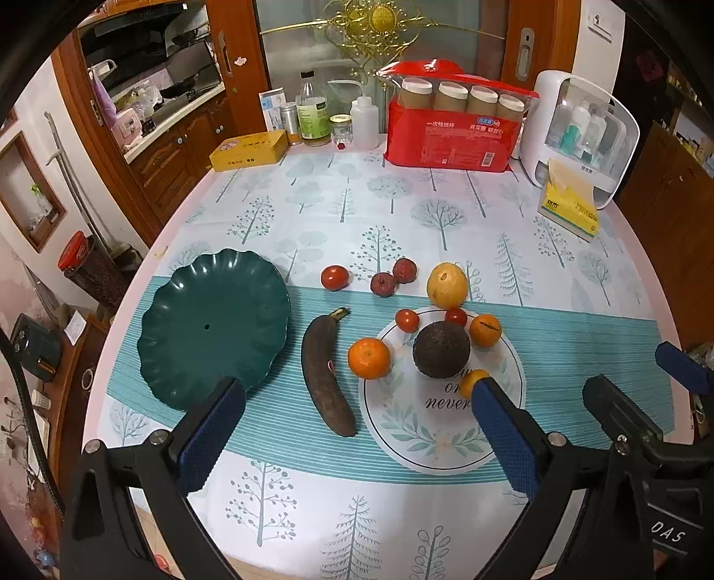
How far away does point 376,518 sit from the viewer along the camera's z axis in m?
0.22

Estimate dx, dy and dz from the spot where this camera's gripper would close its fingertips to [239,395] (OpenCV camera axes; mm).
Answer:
(-48, 4, -28)

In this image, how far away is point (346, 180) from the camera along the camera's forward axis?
497 mm

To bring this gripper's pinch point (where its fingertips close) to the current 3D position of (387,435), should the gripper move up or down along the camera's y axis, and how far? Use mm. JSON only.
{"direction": "down", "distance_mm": 105}

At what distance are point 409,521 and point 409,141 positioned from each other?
23.21 inches

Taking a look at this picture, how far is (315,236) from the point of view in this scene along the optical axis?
0.42 m

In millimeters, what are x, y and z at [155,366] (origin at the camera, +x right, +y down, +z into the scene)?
(-268, 86, 291)

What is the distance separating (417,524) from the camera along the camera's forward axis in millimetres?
208

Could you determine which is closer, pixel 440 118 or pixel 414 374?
pixel 414 374

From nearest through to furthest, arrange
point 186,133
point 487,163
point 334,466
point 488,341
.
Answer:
point 334,466 < point 488,341 < point 487,163 < point 186,133

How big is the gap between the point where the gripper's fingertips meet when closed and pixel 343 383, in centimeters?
17.7

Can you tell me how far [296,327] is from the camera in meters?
0.34

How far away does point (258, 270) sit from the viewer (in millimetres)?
363

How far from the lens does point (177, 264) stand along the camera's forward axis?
0.41 metres

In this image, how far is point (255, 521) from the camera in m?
0.21

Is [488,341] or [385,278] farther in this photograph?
[385,278]

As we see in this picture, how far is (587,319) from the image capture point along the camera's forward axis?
1.034ft

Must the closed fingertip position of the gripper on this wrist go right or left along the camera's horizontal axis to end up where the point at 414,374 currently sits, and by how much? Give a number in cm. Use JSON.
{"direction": "right", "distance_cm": 6.7}

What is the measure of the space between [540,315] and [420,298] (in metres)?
0.18

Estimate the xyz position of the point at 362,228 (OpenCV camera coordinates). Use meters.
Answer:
(0.011, -0.117, 0.423)

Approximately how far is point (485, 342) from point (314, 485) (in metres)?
0.25

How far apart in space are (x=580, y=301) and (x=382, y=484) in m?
0.39

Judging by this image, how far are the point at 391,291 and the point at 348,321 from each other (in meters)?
0.07

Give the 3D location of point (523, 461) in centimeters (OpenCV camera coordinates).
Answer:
(5.2, 4.9, 6.3)

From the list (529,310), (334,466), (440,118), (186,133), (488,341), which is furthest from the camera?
(186,133)

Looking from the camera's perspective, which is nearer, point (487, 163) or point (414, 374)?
point (414, 374)

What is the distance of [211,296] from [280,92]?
0.56 meters
